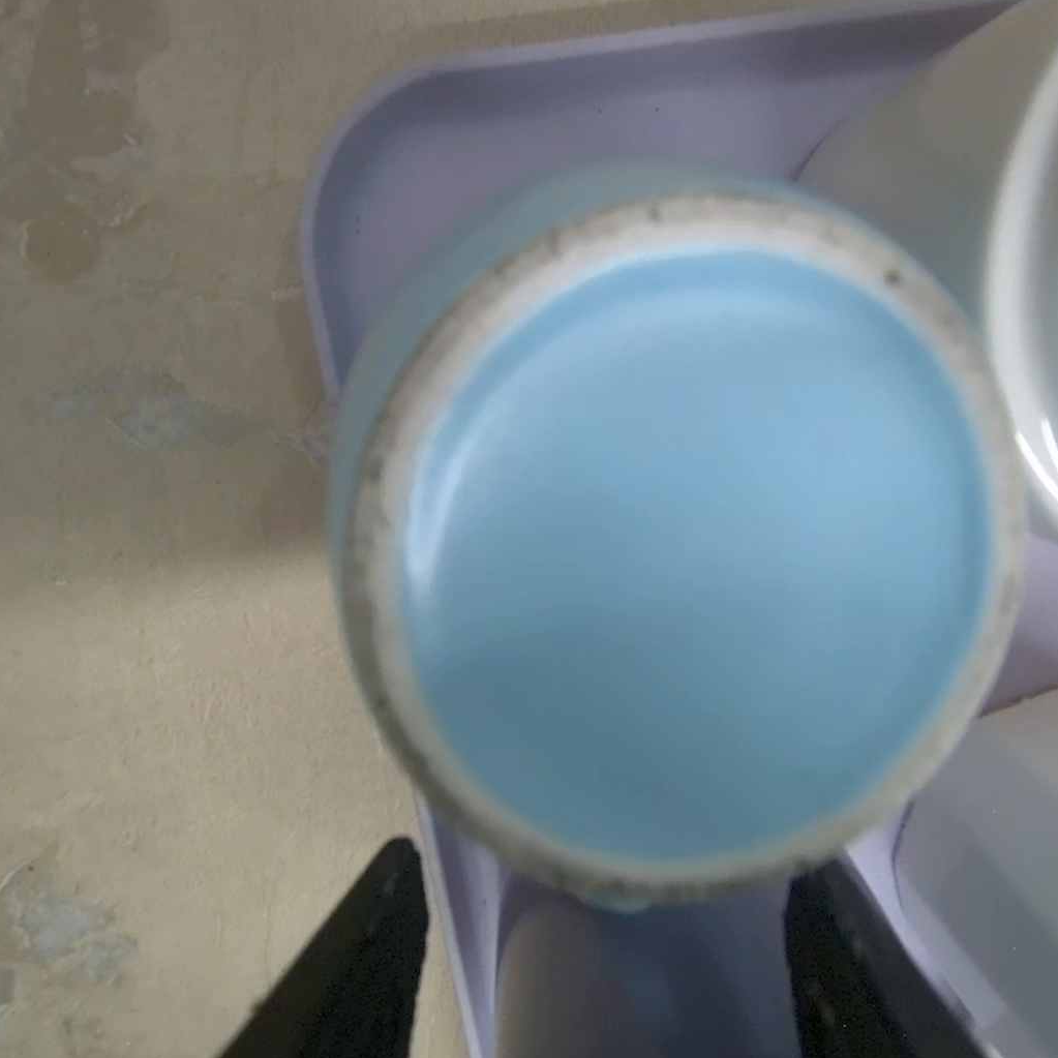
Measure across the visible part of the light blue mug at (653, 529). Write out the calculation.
Physical span ≈ 5.8 cm
Opposite edges: (341, 607), (1011, 441)
Apparent span = sqrt((1011 - 341)^2 + (607 - 441)^2) = 690 px
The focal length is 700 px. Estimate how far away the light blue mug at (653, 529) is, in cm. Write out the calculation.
Depth = focal length * physical span / apparent span = 700 * 5.8 / 690 = 5.9 cm
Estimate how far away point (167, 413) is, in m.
0.151
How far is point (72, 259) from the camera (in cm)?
14.3
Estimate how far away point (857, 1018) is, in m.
0.070
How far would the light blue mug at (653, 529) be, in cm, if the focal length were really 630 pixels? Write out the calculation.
Depth = focal length * physical span / apparent span = 630 * 5.8 / 690 = 5.3 cm
